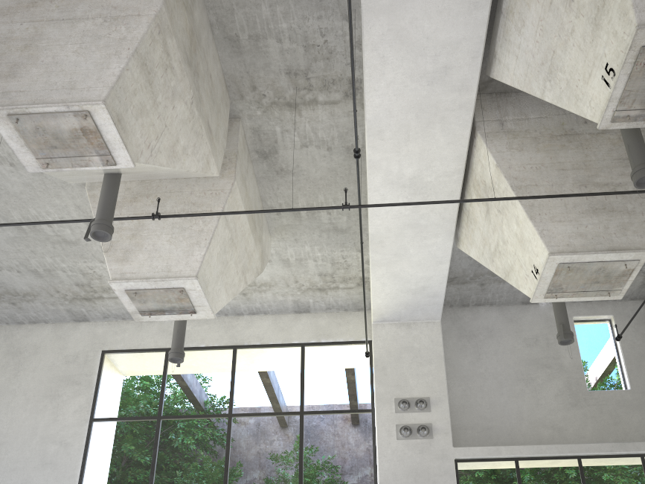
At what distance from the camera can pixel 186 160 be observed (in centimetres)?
758

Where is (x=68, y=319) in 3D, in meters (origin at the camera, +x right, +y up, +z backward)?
(-5.70, -1.74, -14.75)

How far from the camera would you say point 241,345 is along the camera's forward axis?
1417 centimetres

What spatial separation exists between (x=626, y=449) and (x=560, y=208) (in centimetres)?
583

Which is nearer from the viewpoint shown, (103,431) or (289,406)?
(103,431)

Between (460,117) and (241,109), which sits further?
(241,109)

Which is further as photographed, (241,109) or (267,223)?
(267,223)

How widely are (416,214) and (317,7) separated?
11.4ft

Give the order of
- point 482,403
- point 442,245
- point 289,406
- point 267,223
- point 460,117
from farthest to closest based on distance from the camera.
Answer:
1. point 289,406
2. point 482,403
3. point 267,223
4. point 442,245
5. point 460,117

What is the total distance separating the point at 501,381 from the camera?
13.2 meters

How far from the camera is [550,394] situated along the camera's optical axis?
509 inches

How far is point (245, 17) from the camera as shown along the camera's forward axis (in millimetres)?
8532

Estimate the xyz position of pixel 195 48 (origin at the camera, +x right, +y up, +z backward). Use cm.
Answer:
(-142, 214, -774)

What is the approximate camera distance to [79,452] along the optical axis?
42.7 ft

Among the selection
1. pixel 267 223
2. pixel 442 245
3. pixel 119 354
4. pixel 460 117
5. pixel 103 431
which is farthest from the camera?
pixel 119 354

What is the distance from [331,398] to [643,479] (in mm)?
35758

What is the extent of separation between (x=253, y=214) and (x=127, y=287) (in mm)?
2648

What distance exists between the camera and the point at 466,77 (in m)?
8.26

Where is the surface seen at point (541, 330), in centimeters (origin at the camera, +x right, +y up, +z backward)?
(472, -188, -1377)

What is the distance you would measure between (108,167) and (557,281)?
17.9 feet

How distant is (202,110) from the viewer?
7889mm

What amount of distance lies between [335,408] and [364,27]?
27297 mm

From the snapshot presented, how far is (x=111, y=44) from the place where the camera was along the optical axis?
6.32 m
